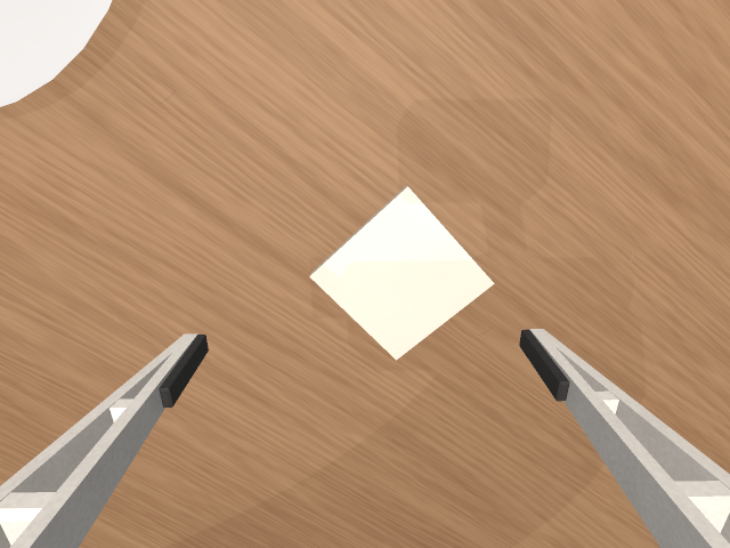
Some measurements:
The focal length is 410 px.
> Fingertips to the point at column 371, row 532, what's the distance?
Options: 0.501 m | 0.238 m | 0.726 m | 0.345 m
0.238 m
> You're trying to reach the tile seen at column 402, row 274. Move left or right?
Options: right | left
right
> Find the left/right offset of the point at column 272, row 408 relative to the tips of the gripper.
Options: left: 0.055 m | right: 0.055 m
left: 0.055 m
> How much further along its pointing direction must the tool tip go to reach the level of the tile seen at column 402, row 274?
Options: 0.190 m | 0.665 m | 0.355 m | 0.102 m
0.102 m
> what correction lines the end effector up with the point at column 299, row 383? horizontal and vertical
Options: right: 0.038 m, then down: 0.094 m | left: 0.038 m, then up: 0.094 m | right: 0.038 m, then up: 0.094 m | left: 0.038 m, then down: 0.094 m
left: 0.038 m, then down: 0.094 m
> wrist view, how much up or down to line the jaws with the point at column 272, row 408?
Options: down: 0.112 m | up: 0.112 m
down: 0.112 m
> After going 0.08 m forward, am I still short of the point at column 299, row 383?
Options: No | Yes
Yes
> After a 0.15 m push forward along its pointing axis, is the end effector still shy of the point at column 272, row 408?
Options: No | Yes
No
